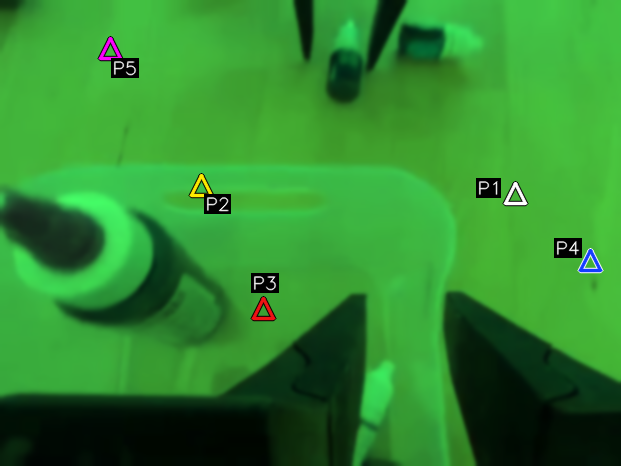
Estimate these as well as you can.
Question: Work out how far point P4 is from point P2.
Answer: About 8.3 inches apart.

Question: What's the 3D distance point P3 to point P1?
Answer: Best guess: 5.9 inches.

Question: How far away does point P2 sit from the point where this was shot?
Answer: About 8.7 inches.

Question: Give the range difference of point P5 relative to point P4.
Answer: It's 1.3 inches deeper.

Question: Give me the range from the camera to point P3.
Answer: Roughly 8.0 inches.

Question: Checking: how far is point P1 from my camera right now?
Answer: The camera is 8.8 inches from point P1.

